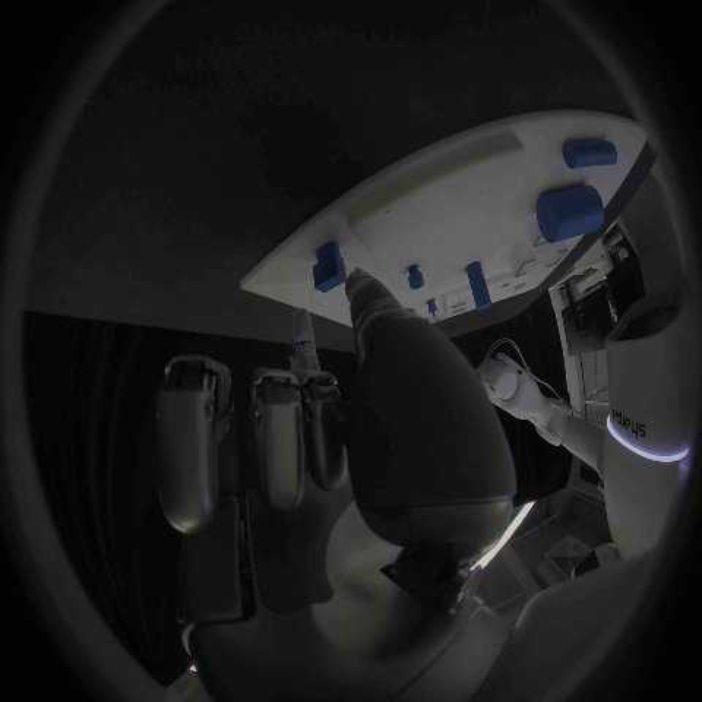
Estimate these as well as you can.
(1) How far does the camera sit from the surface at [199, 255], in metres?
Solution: Its depth is about 0.120 m.
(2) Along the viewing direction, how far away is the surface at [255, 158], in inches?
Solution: Approximately 3.0 in.
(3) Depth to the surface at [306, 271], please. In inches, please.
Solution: Close to 6.5 in.
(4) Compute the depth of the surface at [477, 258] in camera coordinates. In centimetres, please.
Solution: The depth is 15.8 cm.
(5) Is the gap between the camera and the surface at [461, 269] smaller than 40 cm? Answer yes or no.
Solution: Yes.
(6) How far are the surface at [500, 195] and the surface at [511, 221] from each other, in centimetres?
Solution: Around 4.1 cm.
